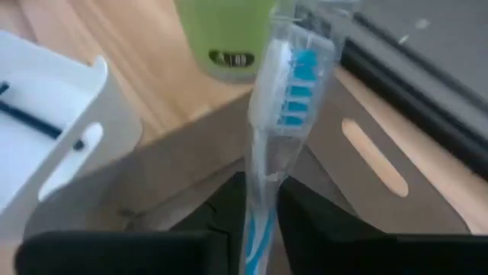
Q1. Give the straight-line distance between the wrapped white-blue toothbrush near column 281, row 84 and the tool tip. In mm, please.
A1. About 44 mm from the wrapped white-blue toothbrush near column 281, row 84.

